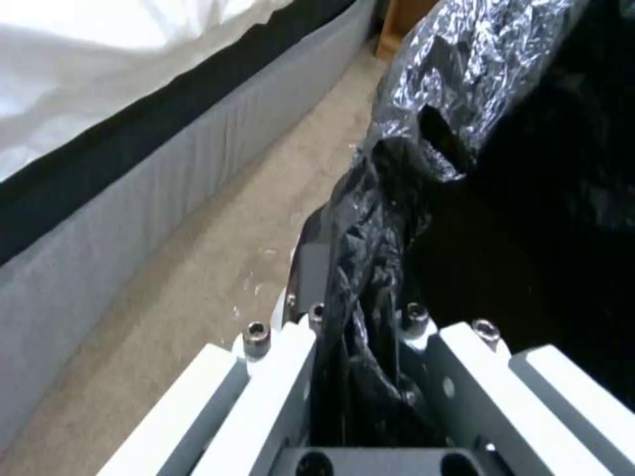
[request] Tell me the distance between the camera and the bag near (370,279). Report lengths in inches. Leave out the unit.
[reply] 4
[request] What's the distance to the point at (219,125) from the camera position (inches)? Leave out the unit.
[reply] 25
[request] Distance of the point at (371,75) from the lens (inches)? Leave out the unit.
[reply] 54
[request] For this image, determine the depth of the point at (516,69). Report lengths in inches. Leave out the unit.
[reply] 5
